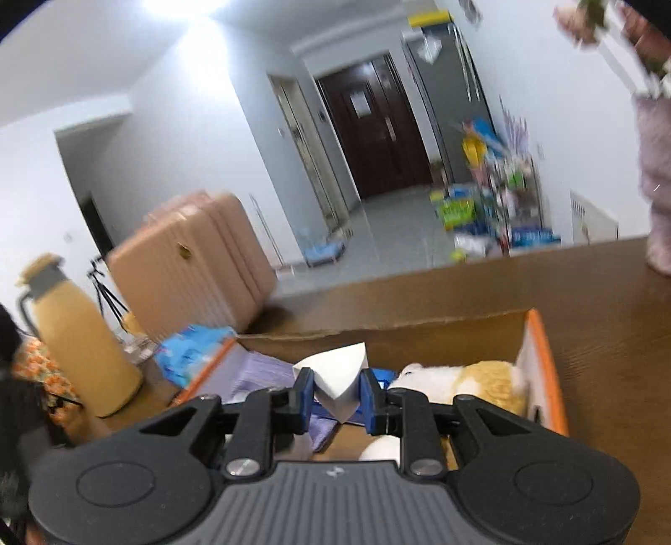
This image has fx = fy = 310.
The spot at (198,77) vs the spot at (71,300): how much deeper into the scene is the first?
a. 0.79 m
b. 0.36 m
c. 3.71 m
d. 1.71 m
d. 1.71 m
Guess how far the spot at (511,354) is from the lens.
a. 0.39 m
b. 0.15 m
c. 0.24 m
c. 0.24 m
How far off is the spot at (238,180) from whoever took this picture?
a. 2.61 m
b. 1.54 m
a. 2.61 m
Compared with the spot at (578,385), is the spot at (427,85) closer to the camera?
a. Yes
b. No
b. No
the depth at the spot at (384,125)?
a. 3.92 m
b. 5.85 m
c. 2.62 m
a. 3.92 m
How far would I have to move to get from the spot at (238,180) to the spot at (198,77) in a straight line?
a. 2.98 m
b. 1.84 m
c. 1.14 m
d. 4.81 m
c. 1.14 m
